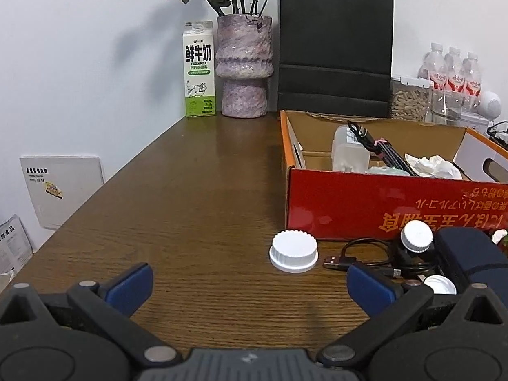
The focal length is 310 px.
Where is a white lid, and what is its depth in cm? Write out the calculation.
Pixel: (294, 251)
Opposite edges: (269, 251), (318, 251)
Size in the image = 318 − 269 = 49 px
Physical size ≈ 4.1 cm
Depth = focal length × physical size / size in the image = 310 × 4.1 / 49 = 25.9 cm
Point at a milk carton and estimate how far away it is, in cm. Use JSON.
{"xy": [199, 70], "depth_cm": 67.1}
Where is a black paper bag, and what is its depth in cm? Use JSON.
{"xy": [335, 47], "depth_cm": 60.1}
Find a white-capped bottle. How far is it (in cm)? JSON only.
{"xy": [416, 239], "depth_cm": 23.7}
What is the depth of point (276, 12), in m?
0.67
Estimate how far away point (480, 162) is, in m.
0.38
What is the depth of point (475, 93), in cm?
63.0
